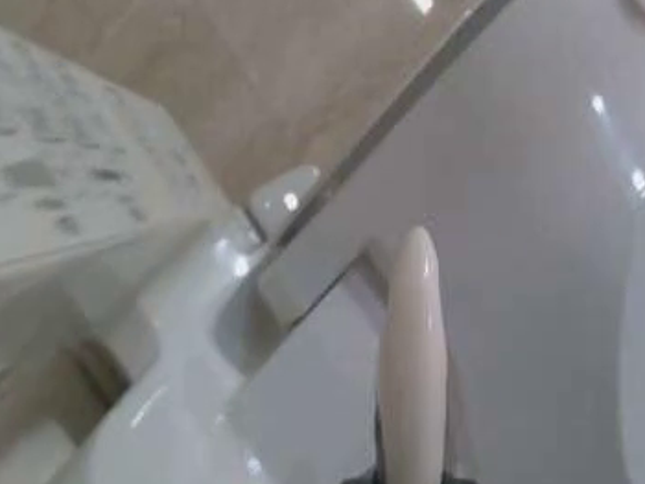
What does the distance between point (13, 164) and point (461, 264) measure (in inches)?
6.77

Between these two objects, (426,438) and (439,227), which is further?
(439,227)

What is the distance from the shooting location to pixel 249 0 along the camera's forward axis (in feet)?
1.829

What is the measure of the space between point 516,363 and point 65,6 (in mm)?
441

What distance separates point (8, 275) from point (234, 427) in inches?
6.41

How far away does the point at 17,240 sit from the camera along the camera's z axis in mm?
128

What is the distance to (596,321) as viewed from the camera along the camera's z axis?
251mm

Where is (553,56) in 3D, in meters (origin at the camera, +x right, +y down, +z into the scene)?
(0.102, -0.061, 0.259)

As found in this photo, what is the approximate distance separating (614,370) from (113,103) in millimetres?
238

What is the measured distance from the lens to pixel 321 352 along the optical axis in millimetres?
274

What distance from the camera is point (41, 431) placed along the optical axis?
0.864ft

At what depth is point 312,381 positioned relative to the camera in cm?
27.3

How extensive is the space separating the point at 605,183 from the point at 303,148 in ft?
1.124

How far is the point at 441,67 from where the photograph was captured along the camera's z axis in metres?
0.257

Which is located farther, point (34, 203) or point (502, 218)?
point (502, 218)

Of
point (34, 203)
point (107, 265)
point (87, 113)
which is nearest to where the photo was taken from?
point (34, 203)

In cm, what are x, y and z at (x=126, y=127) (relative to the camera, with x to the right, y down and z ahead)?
(-8.2, -3.5, 26.6)

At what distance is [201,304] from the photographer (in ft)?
0.958

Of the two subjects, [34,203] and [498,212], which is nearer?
[34,203]

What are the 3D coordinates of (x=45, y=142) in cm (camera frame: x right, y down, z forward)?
(-7.6, -2.0, 17.5)

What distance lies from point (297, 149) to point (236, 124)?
0.186 ft

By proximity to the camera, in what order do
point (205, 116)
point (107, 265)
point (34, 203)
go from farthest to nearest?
point (205, 116) > point (107, 265) > point (34, 203)

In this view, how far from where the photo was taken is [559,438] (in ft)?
0.820
